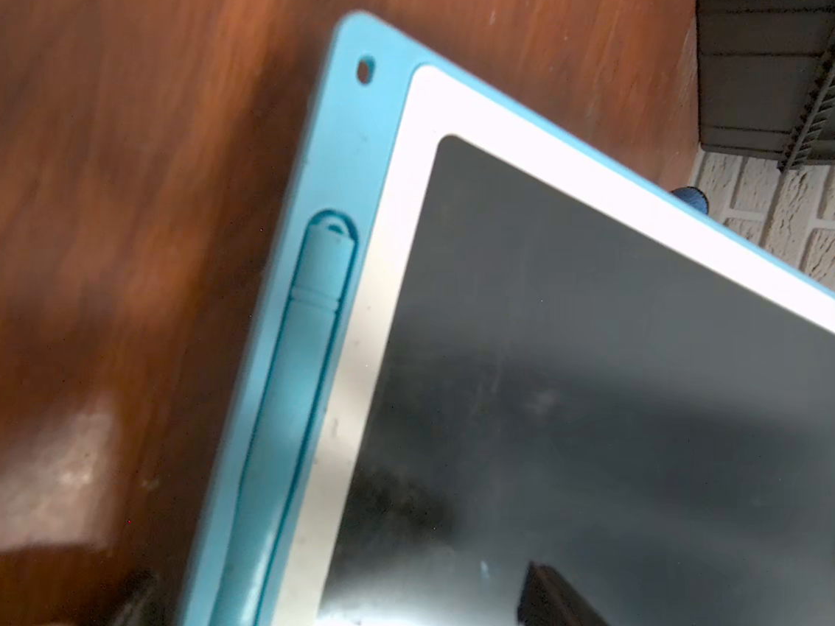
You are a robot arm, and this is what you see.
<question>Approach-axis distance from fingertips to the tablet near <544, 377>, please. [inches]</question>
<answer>approximately 1.0 inches</answer>
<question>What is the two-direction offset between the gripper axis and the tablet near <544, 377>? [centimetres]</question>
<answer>right: 4.2 centimetres and up: 2.7 centimetres</answer>
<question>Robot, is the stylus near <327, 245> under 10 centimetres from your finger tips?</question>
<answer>yes</answer>
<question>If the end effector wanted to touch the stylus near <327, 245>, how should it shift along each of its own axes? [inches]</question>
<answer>left: 0.1 inches, up: 2.3 inches and forward: 0.6 inches</answer>
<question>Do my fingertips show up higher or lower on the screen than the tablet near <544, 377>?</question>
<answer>lower</answer>
